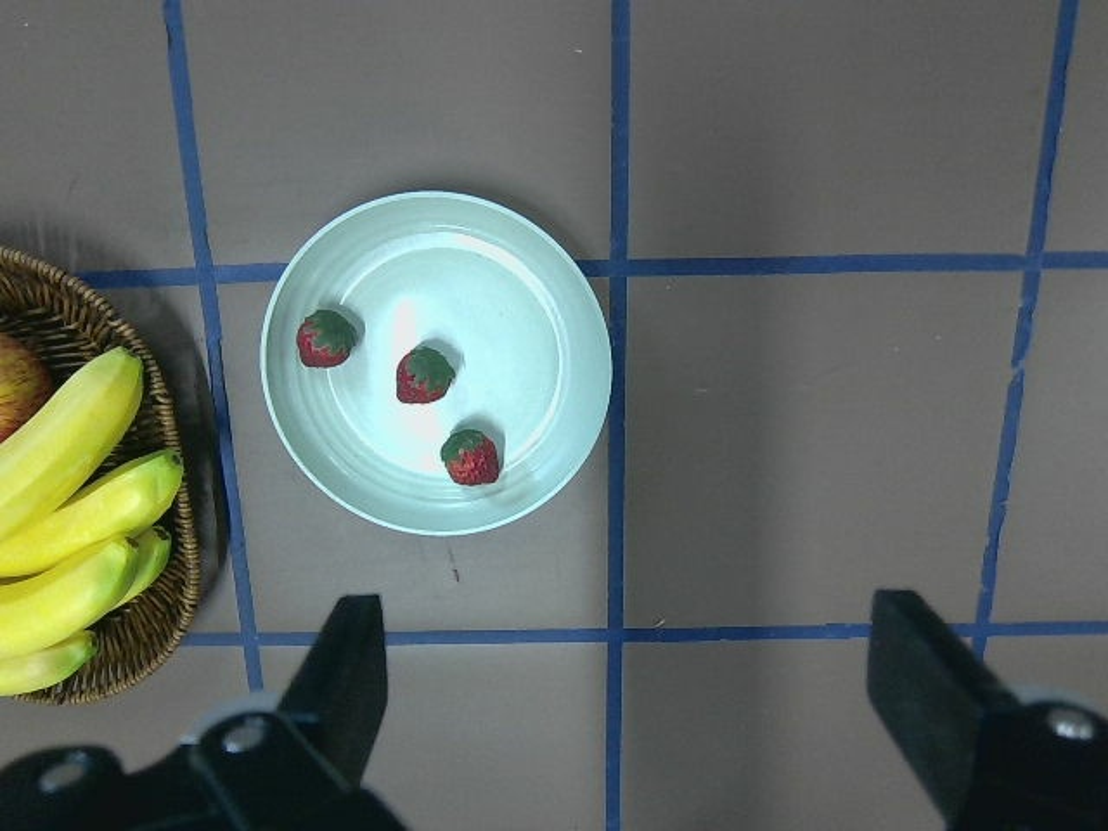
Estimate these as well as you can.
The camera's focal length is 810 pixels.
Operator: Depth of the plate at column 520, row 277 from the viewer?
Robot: In camera coordinates, the plate at column 520, row 277 has a depth of 454 millimetres.
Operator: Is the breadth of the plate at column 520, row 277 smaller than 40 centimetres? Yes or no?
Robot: Yes.
